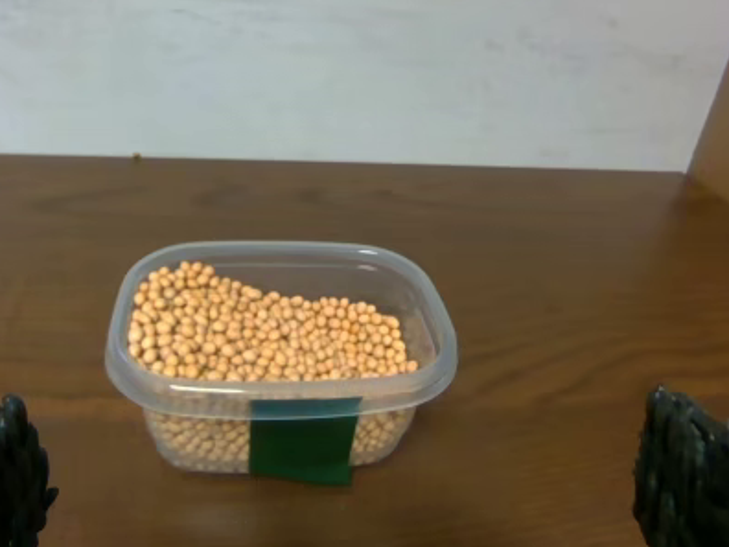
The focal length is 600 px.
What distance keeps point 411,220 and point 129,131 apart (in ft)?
0.93

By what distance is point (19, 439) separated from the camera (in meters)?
0.09

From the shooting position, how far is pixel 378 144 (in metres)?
0.62

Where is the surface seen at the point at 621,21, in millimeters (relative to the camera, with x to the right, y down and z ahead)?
(261, -257, 611)

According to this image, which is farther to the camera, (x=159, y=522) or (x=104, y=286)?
(x=104, y=286)

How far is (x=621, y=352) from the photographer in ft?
1.36

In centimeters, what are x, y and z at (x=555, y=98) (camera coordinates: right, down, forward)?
(20.2, -18.7, 64.1)

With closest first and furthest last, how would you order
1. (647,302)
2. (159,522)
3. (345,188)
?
(159,522), (647,302), (345,188)

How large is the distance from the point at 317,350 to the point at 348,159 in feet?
1.19

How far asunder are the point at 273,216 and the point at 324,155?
0.441 feet

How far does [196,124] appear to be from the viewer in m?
0.57

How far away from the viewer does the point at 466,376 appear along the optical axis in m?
0.37

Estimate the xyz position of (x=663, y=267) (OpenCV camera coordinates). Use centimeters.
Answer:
(25.4, -0.5, 52.3)

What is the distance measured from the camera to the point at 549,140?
668mm

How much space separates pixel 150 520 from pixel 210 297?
10.6 centimetres

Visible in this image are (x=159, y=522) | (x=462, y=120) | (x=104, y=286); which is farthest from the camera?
(x=462, y=120)

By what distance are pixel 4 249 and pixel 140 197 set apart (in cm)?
12.2

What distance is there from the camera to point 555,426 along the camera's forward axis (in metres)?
0.35

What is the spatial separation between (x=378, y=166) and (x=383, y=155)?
1.5cm

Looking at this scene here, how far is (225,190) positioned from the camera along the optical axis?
21.23 inches

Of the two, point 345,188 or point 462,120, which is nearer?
point 345,188

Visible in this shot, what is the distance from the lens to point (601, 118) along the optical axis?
66.7 cm

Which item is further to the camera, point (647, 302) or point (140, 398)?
point (647, 302)
